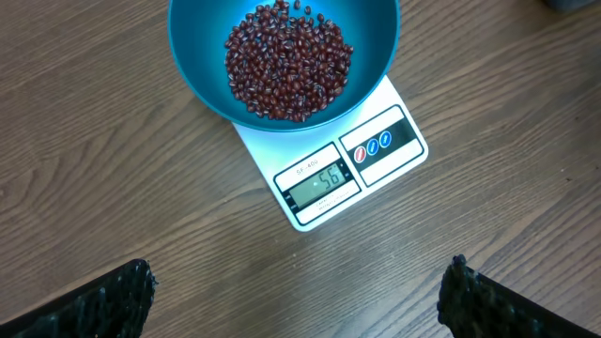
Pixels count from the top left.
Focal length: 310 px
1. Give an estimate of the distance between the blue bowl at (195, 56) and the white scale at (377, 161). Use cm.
18.5 cm
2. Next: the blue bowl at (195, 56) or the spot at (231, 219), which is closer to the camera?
The blue bowl at (195, 56)
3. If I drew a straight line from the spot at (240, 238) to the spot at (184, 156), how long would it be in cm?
10.2 cm
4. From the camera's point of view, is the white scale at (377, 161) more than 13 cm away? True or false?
True
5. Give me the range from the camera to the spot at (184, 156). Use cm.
31.2 cm
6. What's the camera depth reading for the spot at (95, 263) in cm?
30.3 cm
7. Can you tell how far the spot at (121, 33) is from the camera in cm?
32.6 cm
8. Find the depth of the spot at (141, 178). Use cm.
31.1 cm
